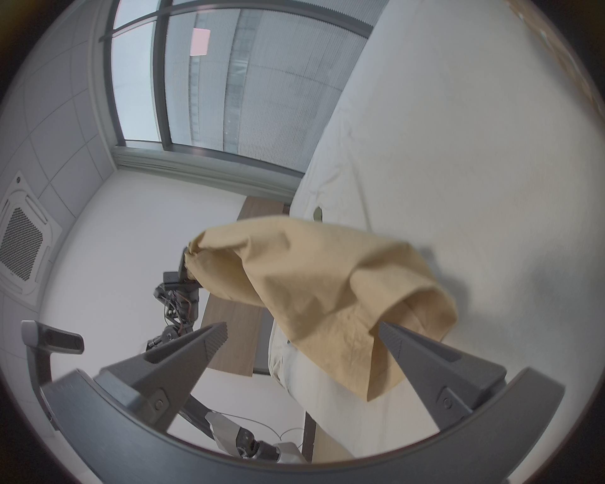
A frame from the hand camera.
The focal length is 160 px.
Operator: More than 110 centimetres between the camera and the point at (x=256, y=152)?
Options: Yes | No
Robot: Yes
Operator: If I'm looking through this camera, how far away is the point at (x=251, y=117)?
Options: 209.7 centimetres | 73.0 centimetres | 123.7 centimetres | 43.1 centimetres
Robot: 123.7 centimetres
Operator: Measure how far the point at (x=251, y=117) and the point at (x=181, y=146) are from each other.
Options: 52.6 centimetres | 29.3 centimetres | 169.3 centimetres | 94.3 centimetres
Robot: 94.3 centimetres
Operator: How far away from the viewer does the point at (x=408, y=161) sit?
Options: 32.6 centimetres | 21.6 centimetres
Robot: 21.6 centimetres
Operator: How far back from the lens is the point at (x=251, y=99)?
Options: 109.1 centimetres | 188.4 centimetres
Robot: 109.1 centimetres
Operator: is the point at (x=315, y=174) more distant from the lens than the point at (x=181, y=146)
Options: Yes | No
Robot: No
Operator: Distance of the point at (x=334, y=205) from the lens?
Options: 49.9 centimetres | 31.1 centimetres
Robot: 49.9 centimetres
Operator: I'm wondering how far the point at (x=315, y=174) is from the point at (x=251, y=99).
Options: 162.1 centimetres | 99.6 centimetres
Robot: 99.6 centimetres
